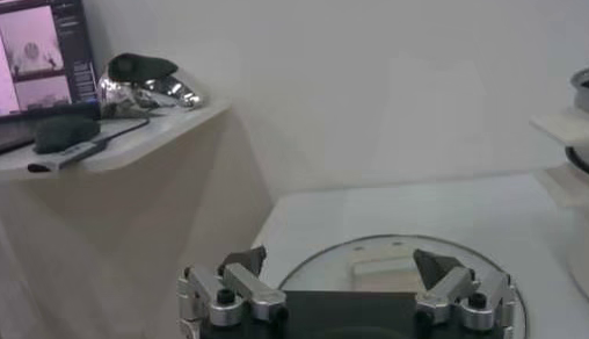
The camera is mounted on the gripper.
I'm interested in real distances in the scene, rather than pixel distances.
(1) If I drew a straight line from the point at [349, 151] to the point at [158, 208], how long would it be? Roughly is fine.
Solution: 0.44 m
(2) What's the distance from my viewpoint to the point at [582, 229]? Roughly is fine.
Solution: 0.36 m
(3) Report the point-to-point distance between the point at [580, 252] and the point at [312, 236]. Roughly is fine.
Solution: 0.35 m
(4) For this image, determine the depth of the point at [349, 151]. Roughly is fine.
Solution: 0.73 m
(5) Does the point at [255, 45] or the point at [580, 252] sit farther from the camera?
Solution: The point at [255, 45]
